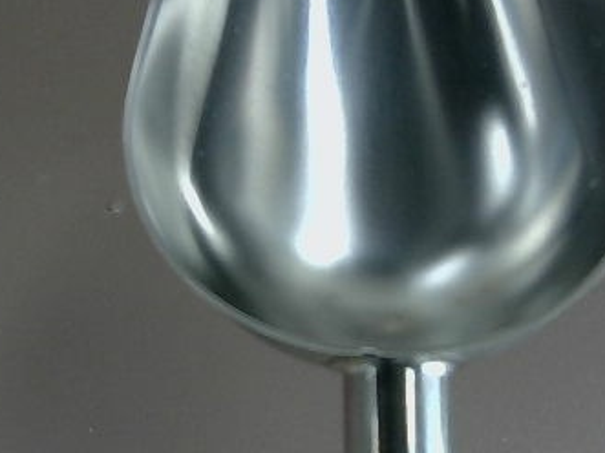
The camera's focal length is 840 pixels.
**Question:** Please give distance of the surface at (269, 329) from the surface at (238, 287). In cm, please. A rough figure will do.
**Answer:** 1 cm

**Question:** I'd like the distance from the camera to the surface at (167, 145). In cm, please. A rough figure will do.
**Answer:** 14 cm

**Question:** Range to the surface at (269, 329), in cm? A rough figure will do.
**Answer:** 13 cm

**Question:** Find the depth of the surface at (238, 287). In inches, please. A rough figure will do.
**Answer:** 5 in

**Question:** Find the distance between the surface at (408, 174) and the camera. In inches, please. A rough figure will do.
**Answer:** 6 in

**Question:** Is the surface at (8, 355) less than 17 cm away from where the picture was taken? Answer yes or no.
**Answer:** no

